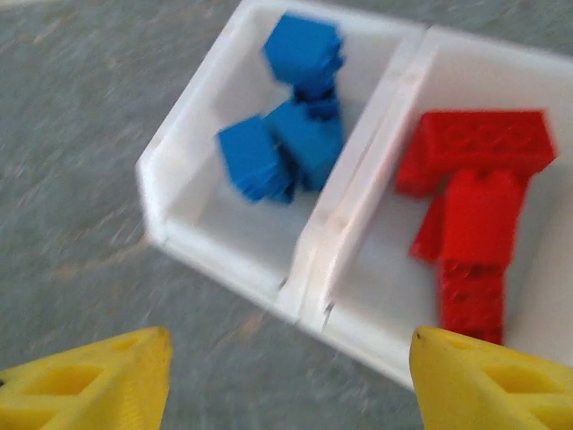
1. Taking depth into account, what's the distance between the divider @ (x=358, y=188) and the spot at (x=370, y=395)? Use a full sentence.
The 3D distance between the divider @ (x=358, y=188) and the spot at (x=370, y=395) comes to 5.2 in.
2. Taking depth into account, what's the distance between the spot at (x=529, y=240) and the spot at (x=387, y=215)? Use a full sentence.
The 3D distance between the spot at (x=529, y=240) and the spot at (x=387, y=215) comes to 3.5 in.
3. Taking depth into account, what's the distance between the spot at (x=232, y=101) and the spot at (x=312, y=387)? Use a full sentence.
The 3D distance between the spot at (x=232, y=101) and the spot at (x=312, y=387) comes to 8.0 in.
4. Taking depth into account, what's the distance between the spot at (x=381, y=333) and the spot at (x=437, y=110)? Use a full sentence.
The 3D distance between the spot at (x=381, y=333) and the spot at (x=437, y=110) comes to 5.1 in.
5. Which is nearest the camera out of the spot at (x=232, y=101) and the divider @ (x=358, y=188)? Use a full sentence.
Out of the spot at (x=232, y=101) and the divider @ (x=358, y=188), closest to the camera is the divider @ (x=358, y=188).
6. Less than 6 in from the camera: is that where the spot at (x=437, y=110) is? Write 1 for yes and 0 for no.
0
